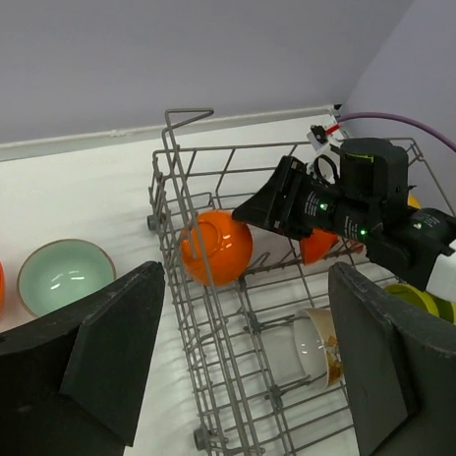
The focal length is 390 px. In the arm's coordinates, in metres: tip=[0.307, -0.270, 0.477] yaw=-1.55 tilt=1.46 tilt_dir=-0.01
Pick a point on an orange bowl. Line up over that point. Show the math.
Orange bowl: at (217, 246)
Spot straight below the gripper: (152, 409)
Error right in the image: about 0.052 m
Error up in the image: about 0.195 m
Image right, in the arm's axes = (cos(yaw), sin(yaw)) = (cos(-1.55), sin(-1.55)) = (0.021, -1.000)
Image up, in the arm's axes = (-sin(yaw), cos(yaw)) = (1.000, 0.021)
Move = error right * image right + error up * image up = 0.052 * (0.021, -1.000) + 0.195 * (1.000, 0.021) = (0.196, -0.048) m
Goal = tip + move = (0.307, -0.270) + (0.196, -0.048) = (0.503, -0.318) m
Length of the move = sqrt(0.196^2 + (-0.048)^2) = 0.202 m
Already lined up (within 0.02 m)? 0.202 >= 0.02, so no
